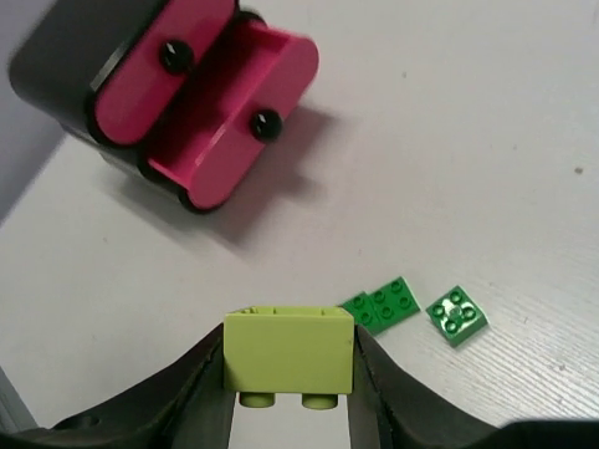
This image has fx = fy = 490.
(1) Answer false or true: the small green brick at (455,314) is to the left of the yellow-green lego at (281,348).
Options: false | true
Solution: false
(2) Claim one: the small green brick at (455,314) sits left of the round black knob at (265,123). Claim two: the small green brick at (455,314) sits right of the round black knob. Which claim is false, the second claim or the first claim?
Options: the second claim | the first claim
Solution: the first claim
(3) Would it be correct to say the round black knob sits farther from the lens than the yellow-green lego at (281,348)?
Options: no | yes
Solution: yes
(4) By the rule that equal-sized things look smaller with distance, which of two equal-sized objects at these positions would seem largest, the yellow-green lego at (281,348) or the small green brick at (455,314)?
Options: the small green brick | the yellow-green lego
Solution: the yellow-green lego
